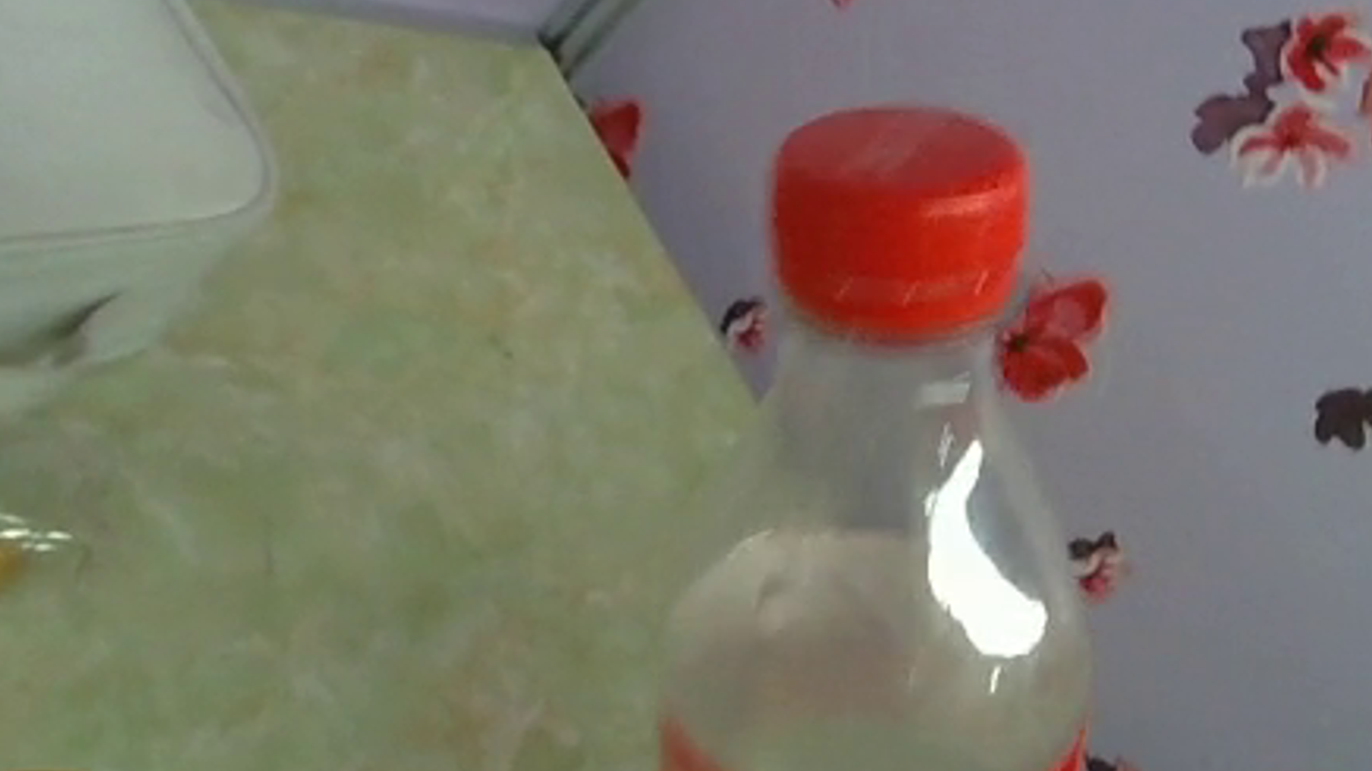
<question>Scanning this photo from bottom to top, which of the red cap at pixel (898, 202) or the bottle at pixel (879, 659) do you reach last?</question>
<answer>the red cap</answer>
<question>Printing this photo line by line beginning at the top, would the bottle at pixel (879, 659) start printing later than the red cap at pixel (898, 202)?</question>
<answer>yes</answer>
